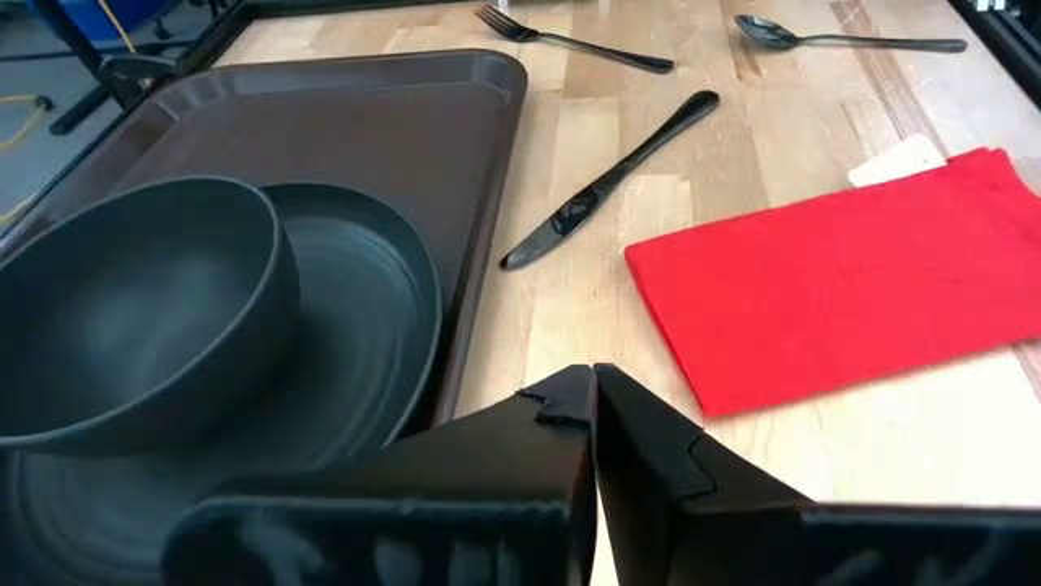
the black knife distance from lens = 34.3 centimeters
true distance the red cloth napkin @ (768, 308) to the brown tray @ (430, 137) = 28.1 centimeters
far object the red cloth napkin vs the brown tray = The brown tray
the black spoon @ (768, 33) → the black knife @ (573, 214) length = 26.6 centimeters
